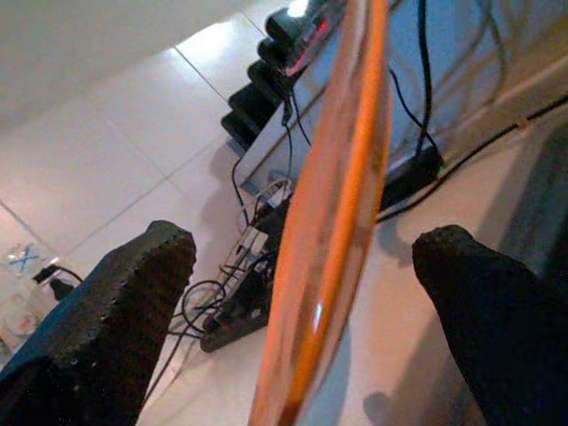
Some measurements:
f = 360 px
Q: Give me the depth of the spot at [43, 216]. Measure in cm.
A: 71.5
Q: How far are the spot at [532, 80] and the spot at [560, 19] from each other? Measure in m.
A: 0.060
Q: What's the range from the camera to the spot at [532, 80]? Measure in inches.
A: 14.9
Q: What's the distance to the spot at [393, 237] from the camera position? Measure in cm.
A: 43.6
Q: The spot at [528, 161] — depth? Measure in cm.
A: 32.9
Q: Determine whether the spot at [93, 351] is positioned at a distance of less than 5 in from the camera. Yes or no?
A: yes
